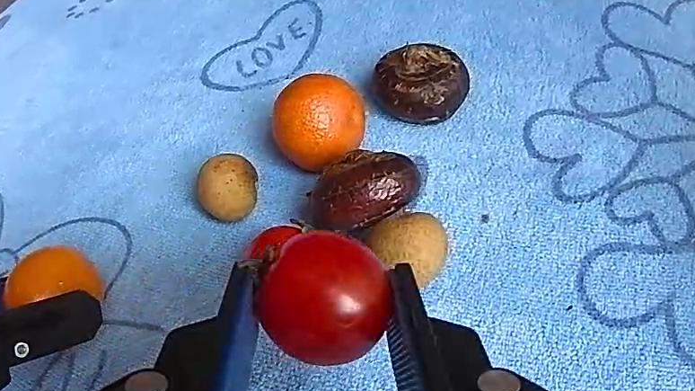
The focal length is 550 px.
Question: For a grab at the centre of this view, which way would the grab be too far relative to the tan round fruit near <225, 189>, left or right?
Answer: right

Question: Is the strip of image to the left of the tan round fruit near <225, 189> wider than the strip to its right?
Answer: no

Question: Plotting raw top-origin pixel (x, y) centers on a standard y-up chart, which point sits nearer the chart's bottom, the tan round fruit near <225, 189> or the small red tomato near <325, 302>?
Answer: the tan round fruit

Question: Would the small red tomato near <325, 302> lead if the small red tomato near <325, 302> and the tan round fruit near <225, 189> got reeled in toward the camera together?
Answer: yes

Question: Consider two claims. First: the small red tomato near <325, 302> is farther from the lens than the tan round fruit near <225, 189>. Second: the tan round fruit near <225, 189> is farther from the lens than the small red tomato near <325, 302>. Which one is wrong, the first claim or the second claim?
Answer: the first claim

